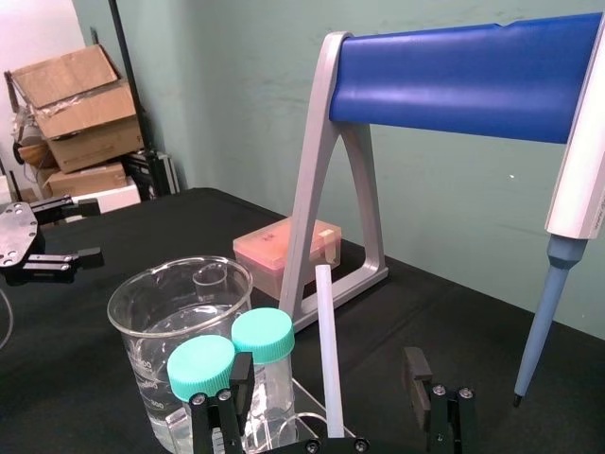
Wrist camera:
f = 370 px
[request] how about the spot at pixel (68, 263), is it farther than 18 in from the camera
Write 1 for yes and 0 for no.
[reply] 0
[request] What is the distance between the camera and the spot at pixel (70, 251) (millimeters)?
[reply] Depth: 595 mm.
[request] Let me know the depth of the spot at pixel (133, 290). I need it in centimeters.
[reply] I'd estimate 26.5 cm.
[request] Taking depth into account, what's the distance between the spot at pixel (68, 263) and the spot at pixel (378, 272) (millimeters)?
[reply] Close to 327 mm.
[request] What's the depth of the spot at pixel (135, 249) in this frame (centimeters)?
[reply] 58.4 cm from the camera.
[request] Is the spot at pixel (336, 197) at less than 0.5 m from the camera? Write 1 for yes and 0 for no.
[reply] 0
